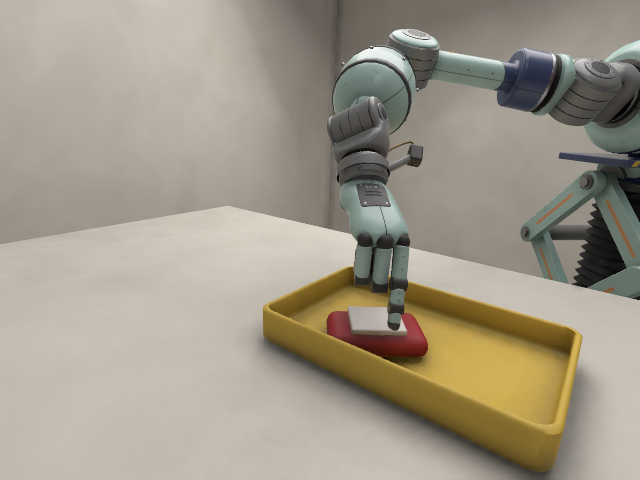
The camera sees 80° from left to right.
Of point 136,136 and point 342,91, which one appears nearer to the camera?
point 342,91

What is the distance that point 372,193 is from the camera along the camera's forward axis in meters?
0.431

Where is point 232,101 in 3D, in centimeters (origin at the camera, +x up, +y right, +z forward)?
(72.6, -45.9, 199.5)

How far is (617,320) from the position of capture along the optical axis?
0.589m

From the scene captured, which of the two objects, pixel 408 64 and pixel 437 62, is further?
pixel 437 62

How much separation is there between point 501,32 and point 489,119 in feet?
1.404

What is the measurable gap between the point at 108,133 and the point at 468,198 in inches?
73.71

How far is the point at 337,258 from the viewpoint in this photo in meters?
0.821

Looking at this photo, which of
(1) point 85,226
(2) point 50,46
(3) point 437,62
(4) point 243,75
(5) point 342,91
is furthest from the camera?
(4) point 243,75

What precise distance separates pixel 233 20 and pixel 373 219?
75.07 inches

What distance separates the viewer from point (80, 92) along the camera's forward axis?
1.441 metres

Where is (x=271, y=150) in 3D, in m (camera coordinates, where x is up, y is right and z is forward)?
(0.538, -0.292, 2.288)

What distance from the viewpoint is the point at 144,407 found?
37.4 cm

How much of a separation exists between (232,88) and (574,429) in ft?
6.585

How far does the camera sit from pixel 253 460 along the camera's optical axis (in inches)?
12.58

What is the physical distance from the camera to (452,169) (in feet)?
7.402

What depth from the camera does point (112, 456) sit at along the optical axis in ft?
1.044

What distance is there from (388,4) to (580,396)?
246.0 centimetres

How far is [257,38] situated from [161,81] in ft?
2.100

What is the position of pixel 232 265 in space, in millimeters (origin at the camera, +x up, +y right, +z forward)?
(-51, -174, 758)

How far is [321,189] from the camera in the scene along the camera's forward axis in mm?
2761

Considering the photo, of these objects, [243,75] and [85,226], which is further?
[243,75]

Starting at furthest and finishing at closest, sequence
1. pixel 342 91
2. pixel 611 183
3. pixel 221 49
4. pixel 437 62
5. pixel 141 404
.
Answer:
pixel 221 49, pixel 611 183, pixel 437 62, pixel 342 91, pixel 141 404
